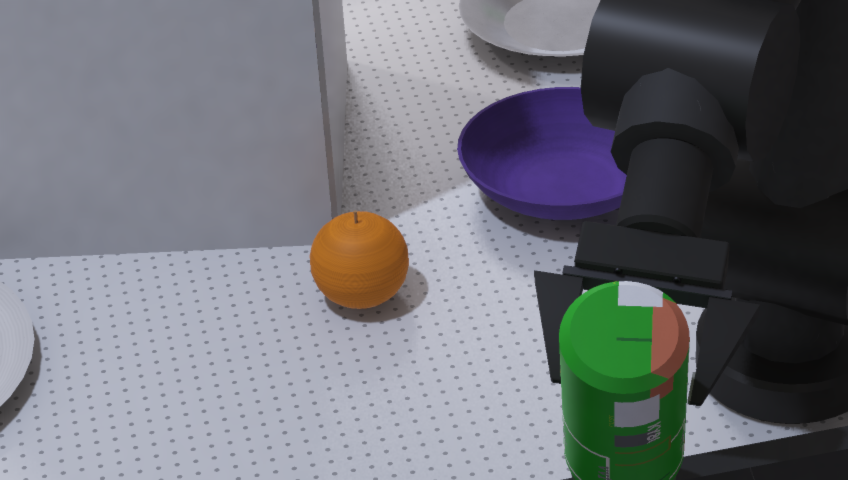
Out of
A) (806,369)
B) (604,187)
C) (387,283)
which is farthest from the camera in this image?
(604,187)

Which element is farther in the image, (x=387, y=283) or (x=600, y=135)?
(x=600, y=135)

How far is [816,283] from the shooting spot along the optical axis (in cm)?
151.0

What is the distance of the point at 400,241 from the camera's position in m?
1.685

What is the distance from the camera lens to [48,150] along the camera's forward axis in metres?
1.722

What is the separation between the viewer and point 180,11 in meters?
1.652

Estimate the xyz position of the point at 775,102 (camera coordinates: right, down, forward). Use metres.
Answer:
(0.214, -0.084, 1.408)

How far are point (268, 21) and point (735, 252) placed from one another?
380 millimetres

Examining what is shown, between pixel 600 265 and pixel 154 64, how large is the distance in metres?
0.481

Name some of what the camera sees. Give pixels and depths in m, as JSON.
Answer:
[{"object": "bowl", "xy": [542, 156], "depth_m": 1.848}]

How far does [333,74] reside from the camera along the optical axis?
1785mm

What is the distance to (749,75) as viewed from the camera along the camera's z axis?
53.20 inches

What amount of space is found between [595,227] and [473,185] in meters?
0.493

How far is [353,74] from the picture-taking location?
6.468ft

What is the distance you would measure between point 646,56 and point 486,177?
1.463 feet

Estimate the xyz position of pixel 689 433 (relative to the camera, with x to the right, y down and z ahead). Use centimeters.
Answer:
(18.1, 13.2, 157.5)

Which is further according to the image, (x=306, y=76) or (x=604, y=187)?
(x=604, y=187)

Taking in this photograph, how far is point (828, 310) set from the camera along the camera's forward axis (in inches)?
59.94
